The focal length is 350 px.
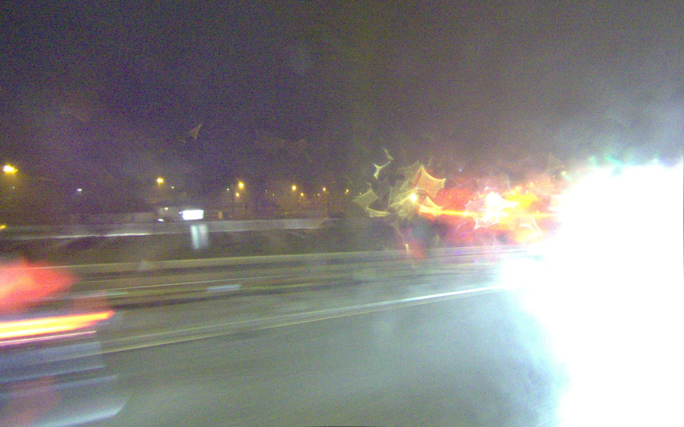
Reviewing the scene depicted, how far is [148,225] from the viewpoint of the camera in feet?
35.5

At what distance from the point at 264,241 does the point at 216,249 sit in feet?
4.78

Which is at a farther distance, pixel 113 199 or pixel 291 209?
pixel 291 209

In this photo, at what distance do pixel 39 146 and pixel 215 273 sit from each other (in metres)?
7.50

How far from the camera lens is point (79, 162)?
10.8 meters

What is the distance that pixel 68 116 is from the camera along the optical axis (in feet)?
32.8

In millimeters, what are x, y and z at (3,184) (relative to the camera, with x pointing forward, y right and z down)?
(7961, -7744, -694)

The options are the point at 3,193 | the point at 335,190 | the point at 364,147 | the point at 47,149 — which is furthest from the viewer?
the point at 335,190

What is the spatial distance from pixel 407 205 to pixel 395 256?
6.87 m

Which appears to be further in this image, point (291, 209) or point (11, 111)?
point (291, 209)

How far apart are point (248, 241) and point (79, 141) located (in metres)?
5.30

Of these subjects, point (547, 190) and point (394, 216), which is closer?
point (394, 216)

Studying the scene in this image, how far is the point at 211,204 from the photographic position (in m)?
9.74

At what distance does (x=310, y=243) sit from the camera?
10458 mm

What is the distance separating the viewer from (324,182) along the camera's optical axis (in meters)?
18.9

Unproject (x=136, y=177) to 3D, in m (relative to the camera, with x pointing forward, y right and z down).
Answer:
(11.16, -6.63, -1.18)

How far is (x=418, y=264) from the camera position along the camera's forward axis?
7.64m

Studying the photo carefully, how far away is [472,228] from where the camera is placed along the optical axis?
54.4ft

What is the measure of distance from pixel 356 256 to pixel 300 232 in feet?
17.8

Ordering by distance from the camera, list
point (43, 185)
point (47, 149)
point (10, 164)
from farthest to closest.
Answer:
1. point (43, 185)
2. point (10, 164)
3. point (47, 149)

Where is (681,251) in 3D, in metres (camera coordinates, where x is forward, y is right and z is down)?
(10.63, 10.22, 1.02)

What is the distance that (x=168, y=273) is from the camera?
472 centimetres

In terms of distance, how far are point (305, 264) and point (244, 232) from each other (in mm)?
4663
